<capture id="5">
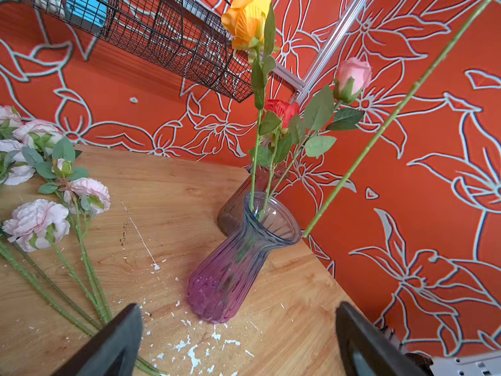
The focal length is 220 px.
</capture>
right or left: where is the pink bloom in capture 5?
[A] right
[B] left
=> [B]
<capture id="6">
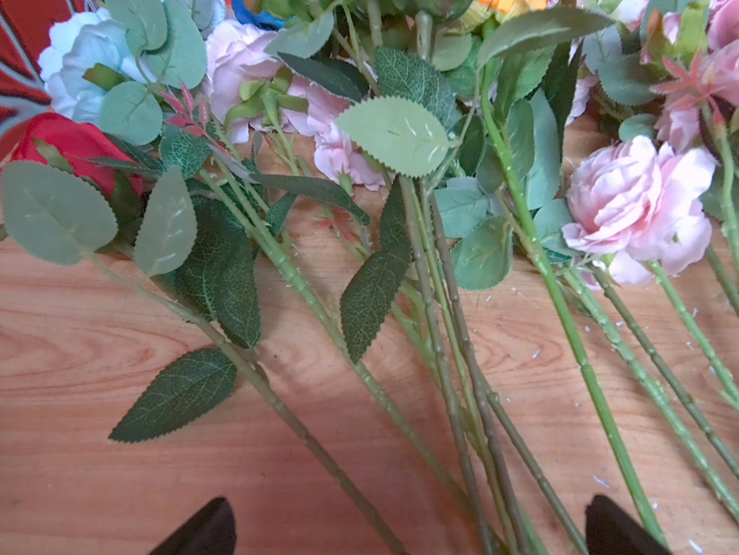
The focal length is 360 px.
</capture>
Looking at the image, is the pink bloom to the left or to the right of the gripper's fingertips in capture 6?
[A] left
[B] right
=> [B]
